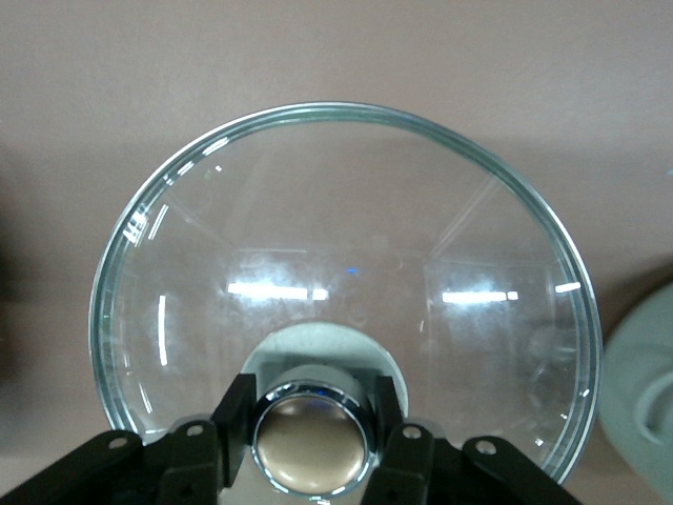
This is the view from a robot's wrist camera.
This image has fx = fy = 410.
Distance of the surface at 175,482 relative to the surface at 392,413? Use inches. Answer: It's about 2.7 in.
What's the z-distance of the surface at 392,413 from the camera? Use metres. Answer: That's 0.130 m.
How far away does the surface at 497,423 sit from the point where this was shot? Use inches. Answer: Depth: 8.7 in.
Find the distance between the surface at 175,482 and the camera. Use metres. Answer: About 0.087 m.
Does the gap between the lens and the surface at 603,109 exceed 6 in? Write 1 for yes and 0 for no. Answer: 1
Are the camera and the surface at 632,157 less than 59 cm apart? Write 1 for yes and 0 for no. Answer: 1
